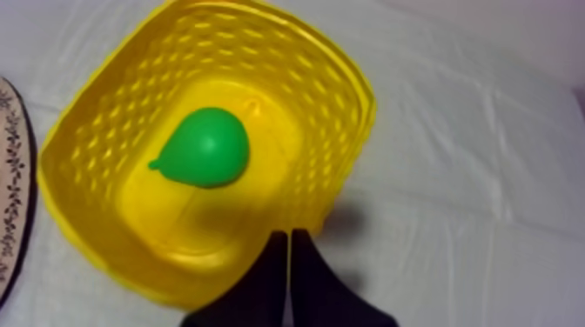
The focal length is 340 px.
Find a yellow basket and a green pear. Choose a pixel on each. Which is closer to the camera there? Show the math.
Yellow basket: pixel (96, 139), depth ≈ 21.5 cm
Green pear: pixel (205, 148), depth ≈ 25.6 cm
Comparison: 21.5 < 25.6
Closer to the camera: yellow basket
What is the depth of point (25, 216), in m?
0.222
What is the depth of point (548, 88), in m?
0.431
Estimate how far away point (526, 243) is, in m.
0.336
